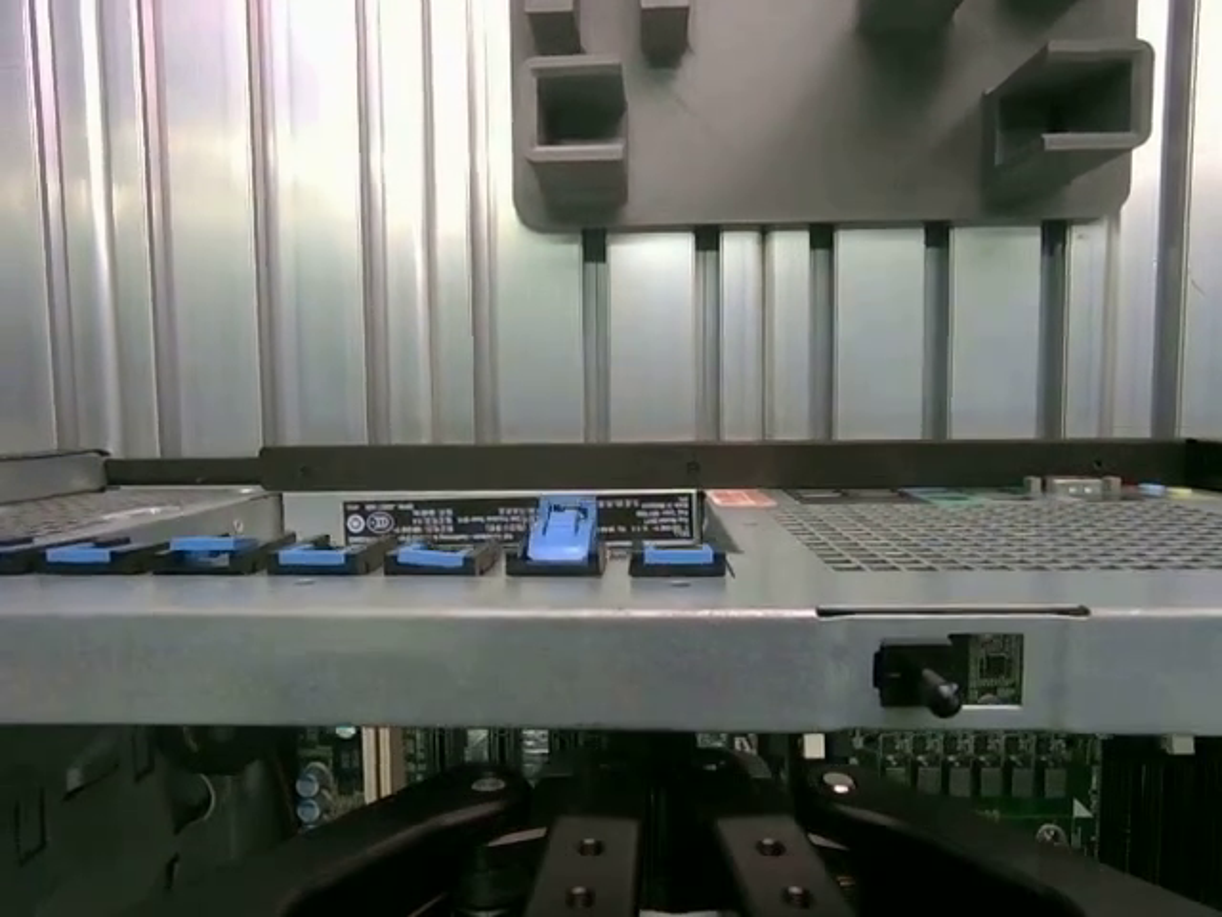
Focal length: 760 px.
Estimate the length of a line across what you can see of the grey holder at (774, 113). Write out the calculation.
Actual size ≈ 18.3 cm
Edges: (514, 115), (1148, 115)
Size in pixels = 1148 - 514 = 634 px
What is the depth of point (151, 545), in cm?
13.3
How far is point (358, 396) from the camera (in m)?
0.27
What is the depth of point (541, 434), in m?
0.27
